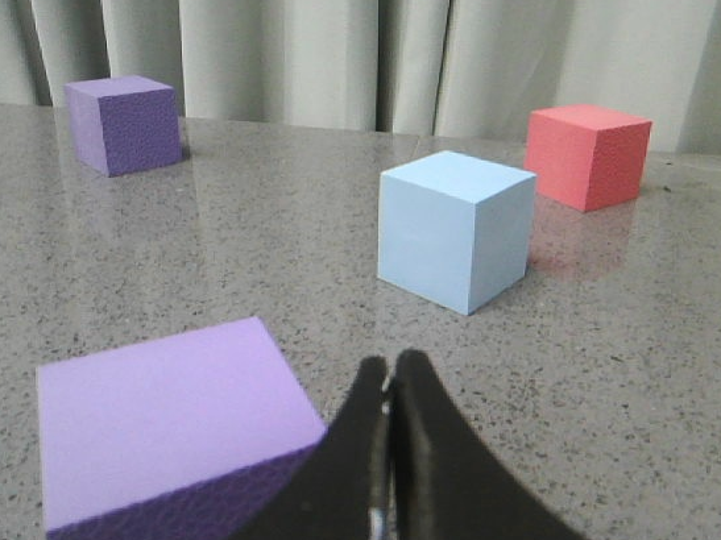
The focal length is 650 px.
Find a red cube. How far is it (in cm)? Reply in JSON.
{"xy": [585, 149], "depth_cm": 44.8}
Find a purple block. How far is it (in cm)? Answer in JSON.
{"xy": [173, 435], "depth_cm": 15.3}
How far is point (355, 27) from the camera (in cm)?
60.9
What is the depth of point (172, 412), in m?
0.160
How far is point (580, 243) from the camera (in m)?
0.412
